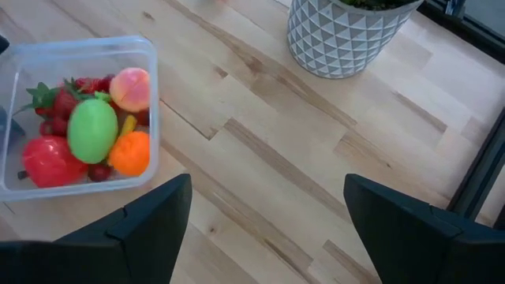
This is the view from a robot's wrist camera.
Query: What's the span of the green fruit along its longest direction?
Result: 6.9 centimeters.
